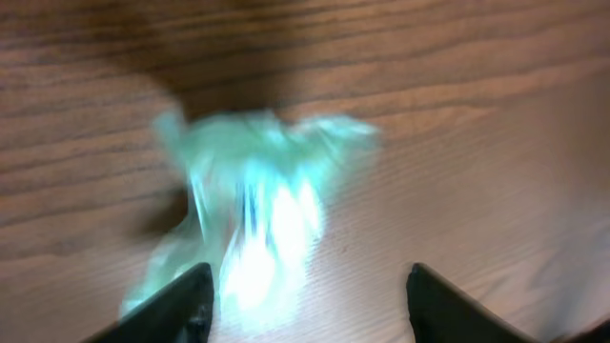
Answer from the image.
Prompt: What's the camera depth reading for the spot at pixel <498, 122>?
(A) 212.9 centimeters
(B) 101.0 centimeters
(C) 47.9 centimeters
(D) 22.7 centimeters
Response: (D)

Prompt: What's the camera depth reading for the spot at pixel <579, 316>?
(A) 39.7 centimeters
(B) 19.5 centimeters
Response: (A)

Prompt: What's the camera depth reading for the spot at pixel <235, 58>?
(A) 15.1 centimeters
(B) 28.0 centimeters
Response: (A)

Prompt: What's the camera depth reading for the spot at pixel <93, 189>?
(A) 8.2 centimeters
(B) 27.1 centimeters
(C) 14.9 centimeters
(D) 4.5 centimeters
Response: (C)

Prompt: What's the camera depth reading for the spot at pixel <504, 271>?
(A) 17.7 centimeters
(B) 30.0 centimeters
(C) 10.4 centimeters
Response: (B)

Prompt: What's the camera depth reading for the spot at pixel <94, 48>?
(A) 13.0 centimeters
(B) 8.3 centimeters
(C) 20.3 centimeters
Response: (A)

